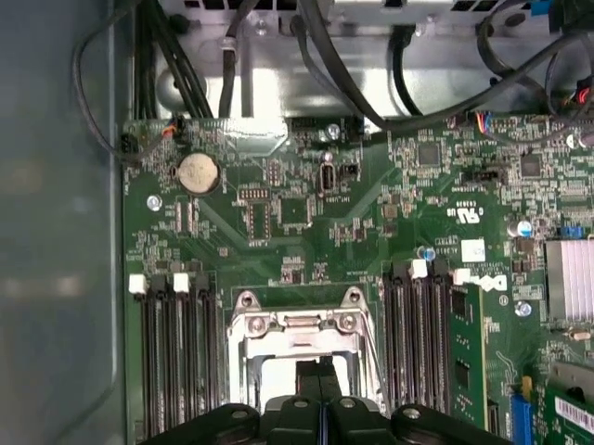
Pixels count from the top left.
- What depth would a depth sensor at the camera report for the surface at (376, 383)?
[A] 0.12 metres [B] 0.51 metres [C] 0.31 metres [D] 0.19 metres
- D
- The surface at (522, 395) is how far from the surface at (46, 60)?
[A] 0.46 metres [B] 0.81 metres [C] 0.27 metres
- C
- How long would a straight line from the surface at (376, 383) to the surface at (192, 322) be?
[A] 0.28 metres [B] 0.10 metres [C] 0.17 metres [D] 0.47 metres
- B
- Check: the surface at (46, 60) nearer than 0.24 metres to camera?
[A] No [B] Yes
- B
